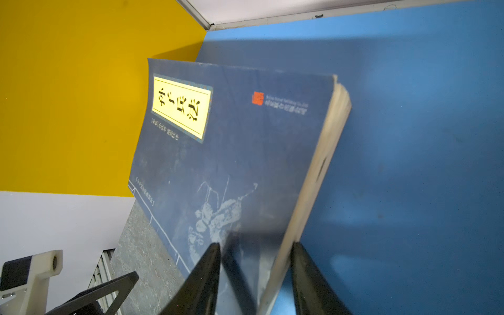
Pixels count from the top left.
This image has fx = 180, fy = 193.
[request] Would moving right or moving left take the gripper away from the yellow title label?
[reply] right
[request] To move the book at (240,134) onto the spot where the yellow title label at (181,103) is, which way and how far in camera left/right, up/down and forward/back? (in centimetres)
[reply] left by 5.0, then up by 2.6, then forward by 4.3
